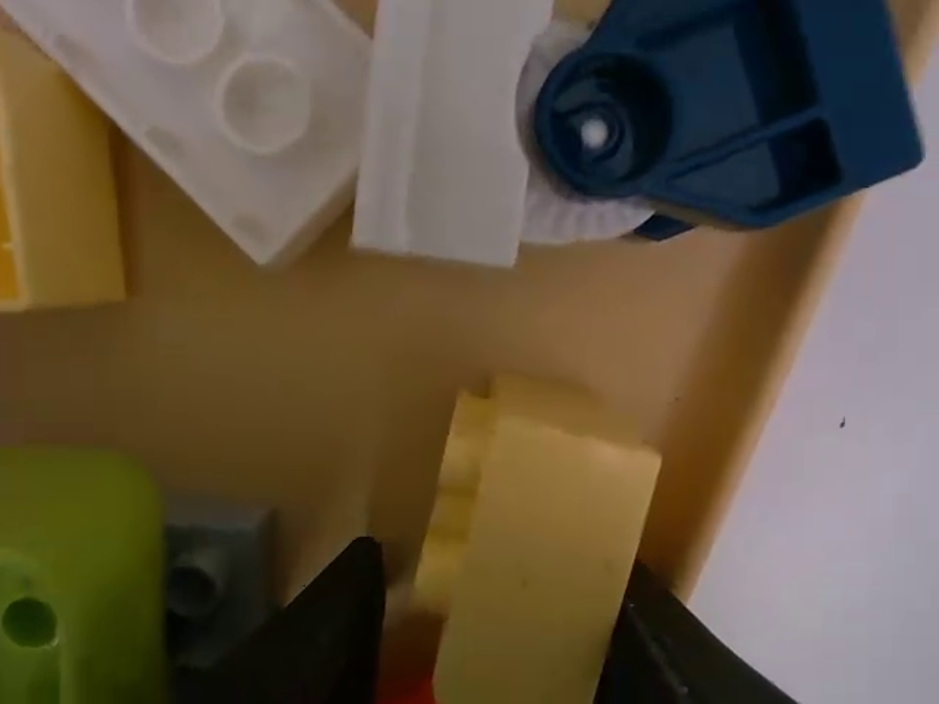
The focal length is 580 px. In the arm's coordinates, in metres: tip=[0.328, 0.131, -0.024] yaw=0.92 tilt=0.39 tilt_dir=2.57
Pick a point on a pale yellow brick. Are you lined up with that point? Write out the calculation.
Pale yellow brick: pixel (543, 558)
Spot straight below the gripper: (485, 565)
Error right in the picture ≈ 0.008 m
Error up in the picture ≈ 0.013 m
Picture right, in the arm's axes = (cos(yaw), sin(yaw)) = (cos(0.92), sin(0.92)) = (0.606, 0.796)
Picture up, in the arm's axes = (-sin(yaw), cos(yaw)) = (-0.796, 0.606)
Move = error right × picture right + error up × picture up = 0.008 × (0.606, 0.796) + 0.013 × (-0.796, 0.606) = (-0.005, 0.014) m
New position = tip + move = (0.328, 0.131) + (-0.005, 0.014) = (0.323, 0.145) m
Distance to move = √((-0.005)² + 0.014²) = 0.015 m
Lined up (within 0.02 m)? 0.015 < 0.02, so yes
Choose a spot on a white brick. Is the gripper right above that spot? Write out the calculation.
White brick: pixel (266, 103)
Spot straight below the gripper: (485, 565)
Error right in the picture ≈ -0.028 m
Error up in the picture ≈ 0.069 m
Picture right, in the arm's axes = (cos(yaw), sin(yaw)) = (cos(0.92), sin(0.92)) = (0.606, 0.796)
Picture up, in the arm's axes = (-sin(yaw), cos(yaw)) = (-0.796, 0.606)
Move = error right × picture right + error up × picture up = -0.028 × (0.606, 0.796) + 0.069 × (-0.796, 0.606) = (-0.072, 0.020) m
New position = tip + move = (0.328, 0.131) + (-0.072, 0.020) = (0.256, 0.151) m
Distance to move = √((-0.072)² + 0.020²) = 0.075 m
Lined up (within 0.02 m)? 0.075 ≥ 0.02, so no
